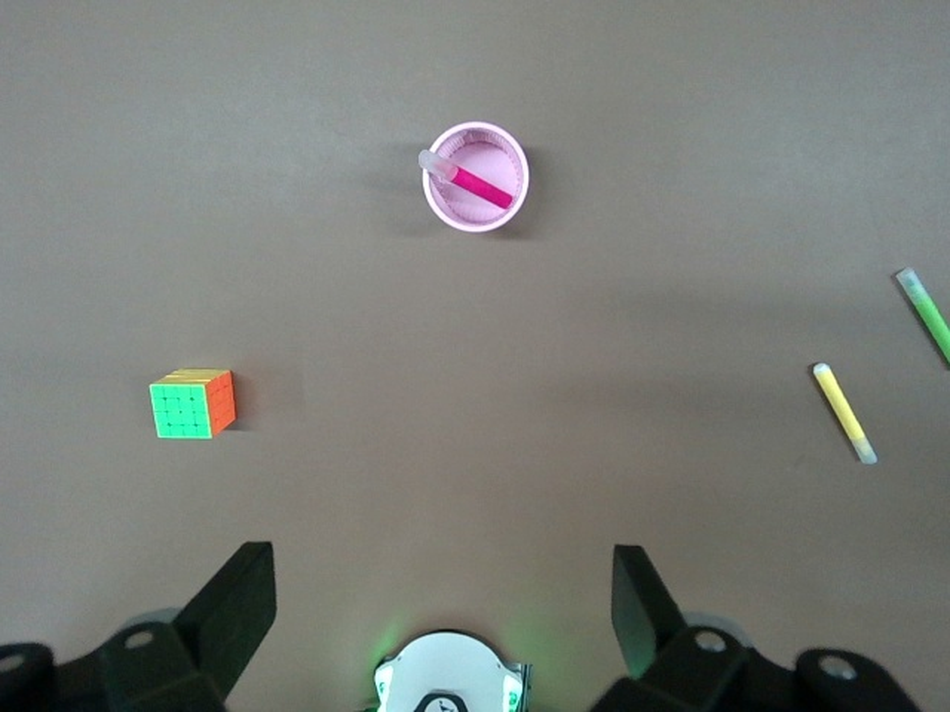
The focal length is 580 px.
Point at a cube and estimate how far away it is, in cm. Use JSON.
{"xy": [193, 401], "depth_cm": 58.6}
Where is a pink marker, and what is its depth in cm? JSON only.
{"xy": [440, 166], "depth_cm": 47.7}
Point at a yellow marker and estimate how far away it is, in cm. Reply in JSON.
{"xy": [826, 378], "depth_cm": 60.8}
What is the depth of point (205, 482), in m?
0.68
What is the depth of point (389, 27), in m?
0.54
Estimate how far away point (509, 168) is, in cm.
56.1
